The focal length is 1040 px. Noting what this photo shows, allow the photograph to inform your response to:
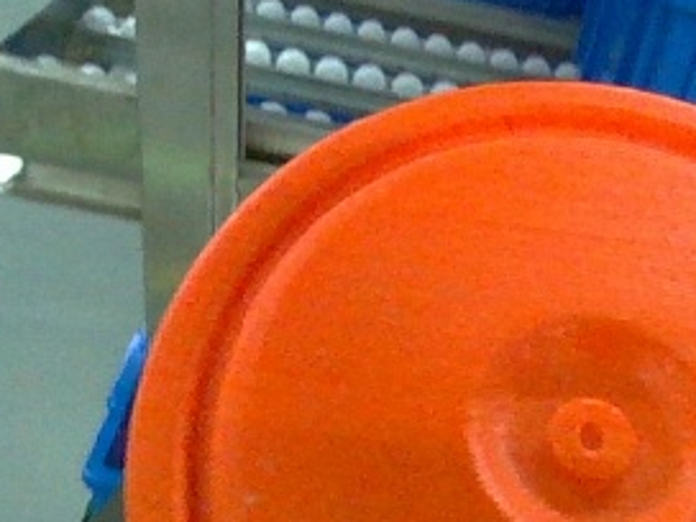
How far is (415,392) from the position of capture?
68 millimetres

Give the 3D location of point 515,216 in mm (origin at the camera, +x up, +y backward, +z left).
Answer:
(3, -67, -11)

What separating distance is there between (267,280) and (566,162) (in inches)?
0.83

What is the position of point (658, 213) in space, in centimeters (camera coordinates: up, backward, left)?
(0.3, -6.7, -2.0)

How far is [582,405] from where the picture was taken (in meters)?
0.067

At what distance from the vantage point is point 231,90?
0.671m

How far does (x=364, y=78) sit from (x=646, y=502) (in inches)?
35.33

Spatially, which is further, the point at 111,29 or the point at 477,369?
the point at 111,29

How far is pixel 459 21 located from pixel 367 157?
110.5cm

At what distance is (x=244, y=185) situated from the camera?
70.4 centimetres

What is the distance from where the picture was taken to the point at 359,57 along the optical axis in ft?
3.281

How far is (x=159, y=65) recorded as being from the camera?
66.1 centimetres

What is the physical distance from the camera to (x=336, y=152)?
6.8 cm

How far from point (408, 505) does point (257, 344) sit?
0.047ft

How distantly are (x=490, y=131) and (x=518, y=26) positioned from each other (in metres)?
1.125

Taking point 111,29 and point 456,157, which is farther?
point 111,29

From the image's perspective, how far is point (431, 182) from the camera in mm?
67

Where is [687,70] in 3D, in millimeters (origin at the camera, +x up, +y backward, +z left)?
(142, -748, -251)

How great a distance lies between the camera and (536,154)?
6.7cm
